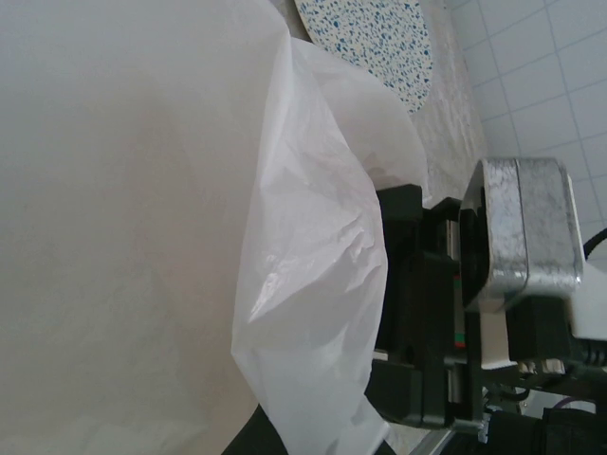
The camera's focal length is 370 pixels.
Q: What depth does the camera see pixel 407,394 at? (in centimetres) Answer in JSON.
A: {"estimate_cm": 13.2}
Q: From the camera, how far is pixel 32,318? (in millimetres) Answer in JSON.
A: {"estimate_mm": 197}
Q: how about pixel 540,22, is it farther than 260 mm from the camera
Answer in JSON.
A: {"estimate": true}
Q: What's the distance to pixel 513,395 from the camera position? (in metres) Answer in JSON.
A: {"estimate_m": 0.531}
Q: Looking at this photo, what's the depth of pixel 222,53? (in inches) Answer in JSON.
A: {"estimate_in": 11.3}
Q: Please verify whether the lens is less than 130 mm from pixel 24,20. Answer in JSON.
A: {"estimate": false}
